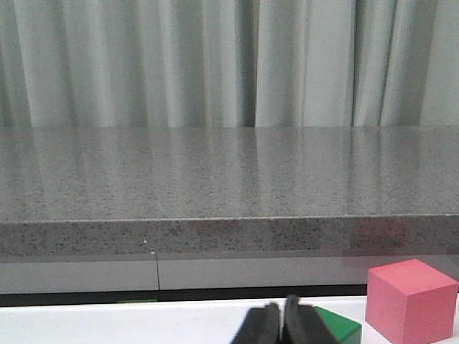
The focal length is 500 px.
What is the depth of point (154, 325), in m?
0.506
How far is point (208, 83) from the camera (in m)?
1.126
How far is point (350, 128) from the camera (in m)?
1.120
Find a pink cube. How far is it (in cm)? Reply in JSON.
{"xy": [412, 296], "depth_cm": 44.6}
